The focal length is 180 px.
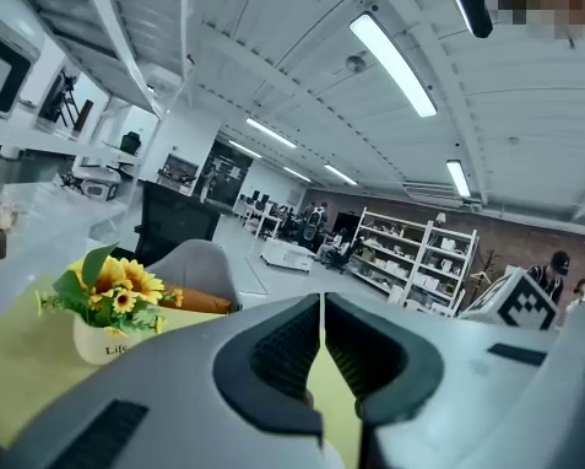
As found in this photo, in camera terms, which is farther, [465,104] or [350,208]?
[350,208]

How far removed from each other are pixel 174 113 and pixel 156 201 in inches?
174.24

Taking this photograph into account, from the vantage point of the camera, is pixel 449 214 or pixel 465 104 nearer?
pixel 465 104

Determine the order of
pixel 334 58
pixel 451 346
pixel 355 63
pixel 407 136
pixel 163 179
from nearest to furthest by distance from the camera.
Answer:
pixel 451 346
pixel 355 63
pixel 334 58
pixel 407 136
pixel 163 179

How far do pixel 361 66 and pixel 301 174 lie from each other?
364.0cm

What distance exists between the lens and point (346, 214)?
503.0 centimetres

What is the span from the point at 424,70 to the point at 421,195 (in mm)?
3263

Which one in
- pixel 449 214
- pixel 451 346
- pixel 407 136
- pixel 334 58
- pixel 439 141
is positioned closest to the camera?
pixel 451 346

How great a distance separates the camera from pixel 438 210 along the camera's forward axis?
11.963 ft

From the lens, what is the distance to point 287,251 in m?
3.560

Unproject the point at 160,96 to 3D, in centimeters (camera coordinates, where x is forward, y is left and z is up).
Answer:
(333.0, 339.4, 318.7)

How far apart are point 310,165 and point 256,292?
3.626 metres

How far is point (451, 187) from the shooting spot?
3.066 meters

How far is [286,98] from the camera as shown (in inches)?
108.50

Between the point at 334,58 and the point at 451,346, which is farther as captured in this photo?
the point at 334,58

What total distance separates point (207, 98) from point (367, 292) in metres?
5.849

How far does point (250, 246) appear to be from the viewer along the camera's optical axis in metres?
4.136

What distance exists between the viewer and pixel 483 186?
2293mm

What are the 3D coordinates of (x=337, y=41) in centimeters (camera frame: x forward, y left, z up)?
(127.6, -42.2, 202.0)

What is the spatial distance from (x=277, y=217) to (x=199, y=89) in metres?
3.643

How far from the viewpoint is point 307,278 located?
3.576 m

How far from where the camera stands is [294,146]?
3989 millimetres

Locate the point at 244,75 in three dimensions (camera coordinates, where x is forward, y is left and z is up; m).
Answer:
(2.442, 0.906, 2.644)
